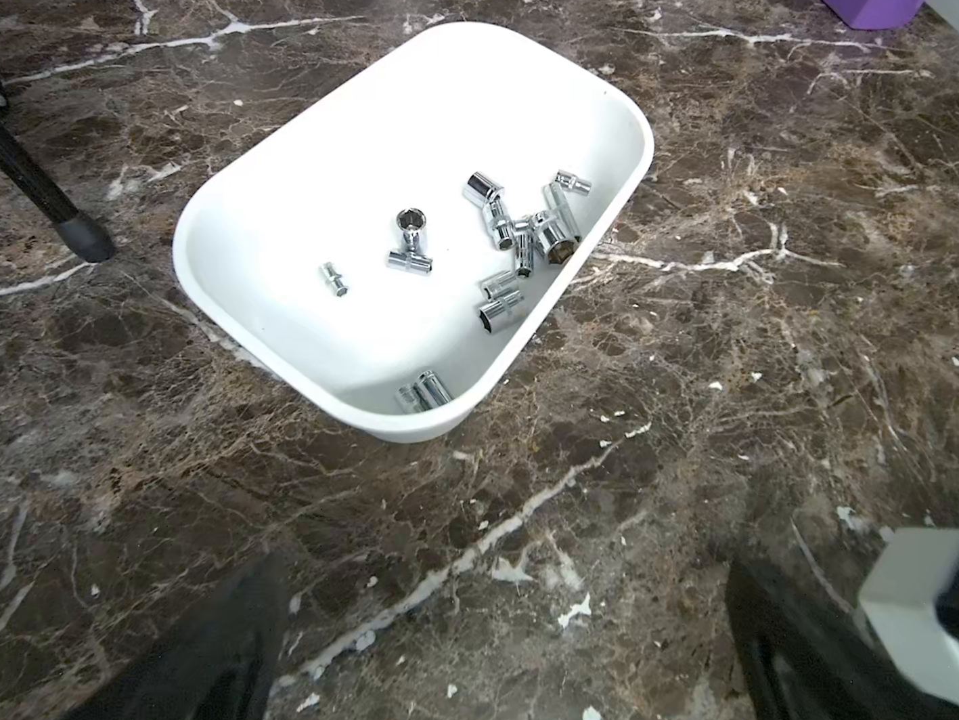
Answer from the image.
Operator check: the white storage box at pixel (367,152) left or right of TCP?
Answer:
Relative to my fingers, the white storage box at pixel (367,152) is on my left.
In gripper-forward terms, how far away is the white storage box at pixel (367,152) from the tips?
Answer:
The white storage box at pixel (367,152) lies ahead of the gripper tips, along the gripper axis, by 239mm.
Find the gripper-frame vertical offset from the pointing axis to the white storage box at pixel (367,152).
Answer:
The gripper's vertical error to the white storage box at pixel (367,152), expressed in its own frame, is 47mm up.
